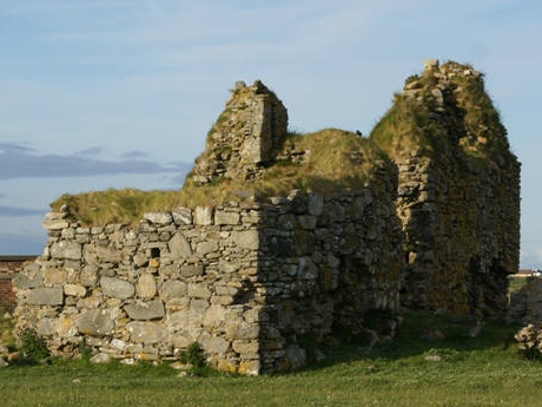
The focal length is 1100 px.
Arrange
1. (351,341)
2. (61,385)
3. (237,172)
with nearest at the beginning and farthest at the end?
1. (61,385)
2. (351,341)
3. (237,172)

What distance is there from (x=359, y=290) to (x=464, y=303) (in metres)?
7.87

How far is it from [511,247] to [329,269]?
1428 centimetres

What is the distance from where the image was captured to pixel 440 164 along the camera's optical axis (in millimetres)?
26856

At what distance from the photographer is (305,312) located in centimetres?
1982

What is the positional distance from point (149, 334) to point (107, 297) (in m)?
1.16

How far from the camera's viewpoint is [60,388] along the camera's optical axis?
54.9 feet

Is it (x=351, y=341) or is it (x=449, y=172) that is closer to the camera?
(x=351, y=341)

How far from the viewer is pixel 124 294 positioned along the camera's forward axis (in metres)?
19.5

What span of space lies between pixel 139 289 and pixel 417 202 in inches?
354

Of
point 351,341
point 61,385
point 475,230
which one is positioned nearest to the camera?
point 61,385

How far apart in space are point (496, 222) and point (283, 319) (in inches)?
568

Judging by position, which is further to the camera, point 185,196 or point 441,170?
point 441,170

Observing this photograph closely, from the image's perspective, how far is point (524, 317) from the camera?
75.3 ft

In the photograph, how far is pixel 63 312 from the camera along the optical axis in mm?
20190

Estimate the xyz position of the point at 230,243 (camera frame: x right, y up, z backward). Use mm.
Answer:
(-696, -685, -18732)

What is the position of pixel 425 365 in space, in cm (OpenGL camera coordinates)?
(270, -281, -1920)

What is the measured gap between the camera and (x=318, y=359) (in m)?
19.4

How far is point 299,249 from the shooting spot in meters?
19.4

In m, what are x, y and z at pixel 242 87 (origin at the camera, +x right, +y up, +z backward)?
(-0.68, 2.70, -25.58)

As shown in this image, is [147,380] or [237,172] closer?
[147,380]

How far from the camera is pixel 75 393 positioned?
53.0 ft

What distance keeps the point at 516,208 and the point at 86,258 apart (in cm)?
1752
